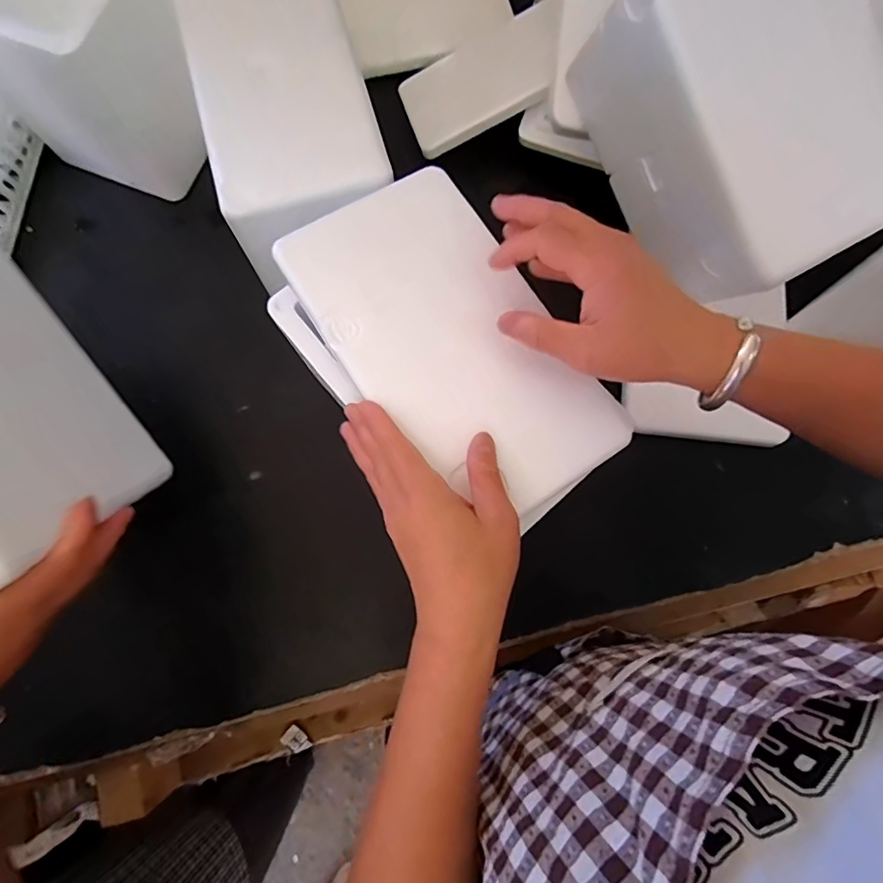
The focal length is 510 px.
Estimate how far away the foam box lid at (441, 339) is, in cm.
35.7
